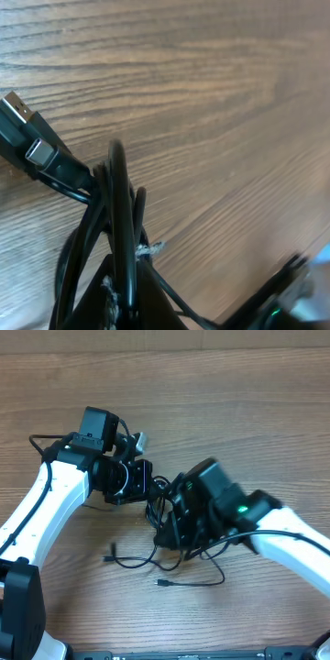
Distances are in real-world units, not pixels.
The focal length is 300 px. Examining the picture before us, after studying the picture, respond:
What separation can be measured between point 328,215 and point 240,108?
1.423 ft

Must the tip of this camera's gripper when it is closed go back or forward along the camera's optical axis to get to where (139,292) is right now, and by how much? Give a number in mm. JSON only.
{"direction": "back", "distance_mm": 26}

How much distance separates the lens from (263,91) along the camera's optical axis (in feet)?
1.155

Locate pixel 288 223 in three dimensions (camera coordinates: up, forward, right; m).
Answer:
(-0.093, 0.500, 0.195)

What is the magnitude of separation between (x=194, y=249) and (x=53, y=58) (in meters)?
0.243

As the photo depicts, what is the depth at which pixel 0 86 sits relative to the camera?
156 millimetres

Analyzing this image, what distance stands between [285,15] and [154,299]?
14.43 inches

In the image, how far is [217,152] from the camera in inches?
12.48

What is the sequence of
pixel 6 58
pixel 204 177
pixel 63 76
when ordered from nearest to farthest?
pixel 6 58
pixel 63 76
pixel 204 177

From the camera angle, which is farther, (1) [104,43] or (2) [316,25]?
(2) [316,25]

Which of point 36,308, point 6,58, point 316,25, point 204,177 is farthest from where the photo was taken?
point 316,25

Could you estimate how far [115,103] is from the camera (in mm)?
213

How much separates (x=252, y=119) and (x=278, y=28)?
0.102 m

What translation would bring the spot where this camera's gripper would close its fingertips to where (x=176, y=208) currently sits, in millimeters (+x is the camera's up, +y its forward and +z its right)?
(-8, 197, 22)

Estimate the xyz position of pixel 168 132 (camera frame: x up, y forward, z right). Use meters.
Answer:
(0.028, 0.258, 0.002)

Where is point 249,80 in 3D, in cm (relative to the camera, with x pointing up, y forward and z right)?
(9.0, 32.7, 8.8)

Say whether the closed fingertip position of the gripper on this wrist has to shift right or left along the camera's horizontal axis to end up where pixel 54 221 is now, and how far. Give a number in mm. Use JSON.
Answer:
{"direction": "left", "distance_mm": 65}

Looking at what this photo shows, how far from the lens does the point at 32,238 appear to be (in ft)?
0.628

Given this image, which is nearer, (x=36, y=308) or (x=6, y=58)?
(x=6, y=58)

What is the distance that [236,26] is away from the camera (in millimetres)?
289

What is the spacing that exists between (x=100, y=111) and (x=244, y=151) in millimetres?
201

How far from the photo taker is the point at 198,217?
1.056 feet

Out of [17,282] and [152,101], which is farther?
[152,101]

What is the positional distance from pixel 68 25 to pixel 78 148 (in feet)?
0.255

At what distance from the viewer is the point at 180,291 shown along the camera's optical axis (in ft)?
1.089

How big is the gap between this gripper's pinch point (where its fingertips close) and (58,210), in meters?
0.123

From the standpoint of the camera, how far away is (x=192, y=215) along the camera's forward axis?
12.32 inches
